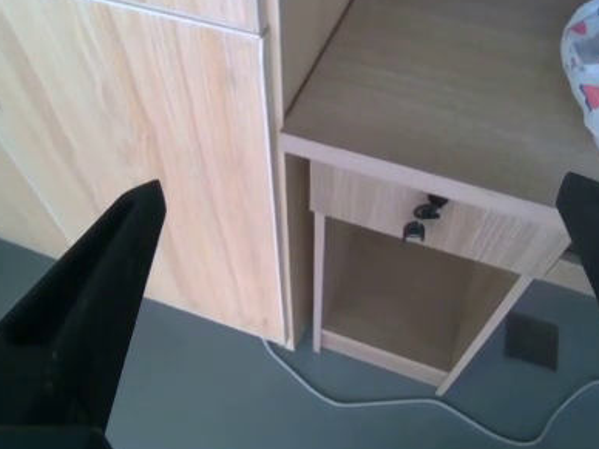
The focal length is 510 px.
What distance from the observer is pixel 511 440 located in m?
1.021

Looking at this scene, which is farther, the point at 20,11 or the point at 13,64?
the point at 13,64

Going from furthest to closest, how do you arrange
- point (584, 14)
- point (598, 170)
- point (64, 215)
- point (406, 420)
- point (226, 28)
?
1. point (406, 420)
2. point (64, 215)
3. point (584, 14)
4. point (598, 170)
5. point (226, 28)

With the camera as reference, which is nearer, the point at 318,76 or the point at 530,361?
the point at 318,76

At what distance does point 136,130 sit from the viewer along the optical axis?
2.030 feet

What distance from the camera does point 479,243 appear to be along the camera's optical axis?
57.1 cm

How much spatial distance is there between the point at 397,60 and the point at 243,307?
53.7 cm

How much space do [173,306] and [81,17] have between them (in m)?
0.676

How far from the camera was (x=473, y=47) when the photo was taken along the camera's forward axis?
605mm

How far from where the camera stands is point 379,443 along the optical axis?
1.016 m

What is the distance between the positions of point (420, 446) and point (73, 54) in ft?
3.002

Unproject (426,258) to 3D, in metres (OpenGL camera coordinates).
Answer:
(0.274, -0.075, -1.076)

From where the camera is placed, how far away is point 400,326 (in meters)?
1.000

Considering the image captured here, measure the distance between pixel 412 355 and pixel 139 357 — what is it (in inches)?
22.66

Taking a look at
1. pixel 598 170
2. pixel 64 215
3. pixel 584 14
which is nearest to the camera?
pixel 598 170

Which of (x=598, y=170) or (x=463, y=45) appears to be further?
(x=463, y=45)

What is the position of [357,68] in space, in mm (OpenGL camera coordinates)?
(69, 177, -582)

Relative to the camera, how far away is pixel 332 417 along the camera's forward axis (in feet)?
3.416

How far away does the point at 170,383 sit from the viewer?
1080 mm

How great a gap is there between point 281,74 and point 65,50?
0.783 feet

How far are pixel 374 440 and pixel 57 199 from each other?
74.0 cm

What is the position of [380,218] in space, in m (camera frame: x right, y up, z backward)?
(0.098, 0.006, -0.600)

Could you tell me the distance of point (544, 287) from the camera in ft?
3.911
